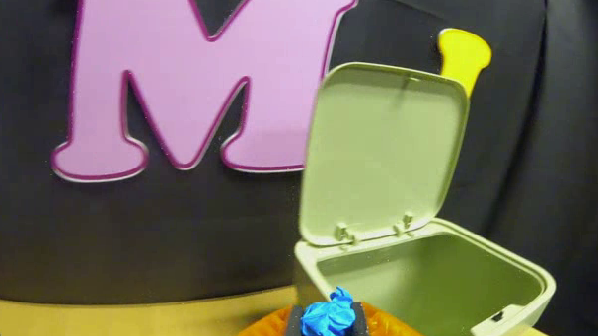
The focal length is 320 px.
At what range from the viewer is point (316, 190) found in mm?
276

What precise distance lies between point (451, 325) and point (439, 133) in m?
0.262

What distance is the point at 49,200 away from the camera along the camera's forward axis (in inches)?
12.27

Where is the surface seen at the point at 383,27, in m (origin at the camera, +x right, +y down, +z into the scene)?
(0.117, -0.229, 0.398)

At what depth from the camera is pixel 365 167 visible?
287mm

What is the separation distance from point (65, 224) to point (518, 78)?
36.34 inches

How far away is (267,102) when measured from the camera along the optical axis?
1.243 ft

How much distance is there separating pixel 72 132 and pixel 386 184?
0.354 m

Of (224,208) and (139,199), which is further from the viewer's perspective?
(224,208)

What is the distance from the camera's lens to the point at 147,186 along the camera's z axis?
363 millimetres

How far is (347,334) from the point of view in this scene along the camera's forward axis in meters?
0.115

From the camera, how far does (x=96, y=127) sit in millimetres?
306

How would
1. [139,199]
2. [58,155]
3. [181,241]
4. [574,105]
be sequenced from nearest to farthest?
[58,155] → [139,199] → [181,241] → [574,105]

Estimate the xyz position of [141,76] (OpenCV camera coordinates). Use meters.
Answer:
(-0.175, -0.114, 0.306)

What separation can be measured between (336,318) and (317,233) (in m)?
0.169

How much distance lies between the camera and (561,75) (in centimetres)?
53.7

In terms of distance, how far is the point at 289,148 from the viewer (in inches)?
16.34

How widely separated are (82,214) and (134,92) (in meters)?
0.194

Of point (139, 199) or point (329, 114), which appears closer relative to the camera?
point (329, 114)

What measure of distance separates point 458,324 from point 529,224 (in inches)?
21.88

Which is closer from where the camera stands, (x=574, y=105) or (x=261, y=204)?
(x=261, y=204)

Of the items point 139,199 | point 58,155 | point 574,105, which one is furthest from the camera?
point 574,105

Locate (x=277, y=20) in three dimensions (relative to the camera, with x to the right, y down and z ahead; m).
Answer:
(-0.028, -0.200, 0.339)
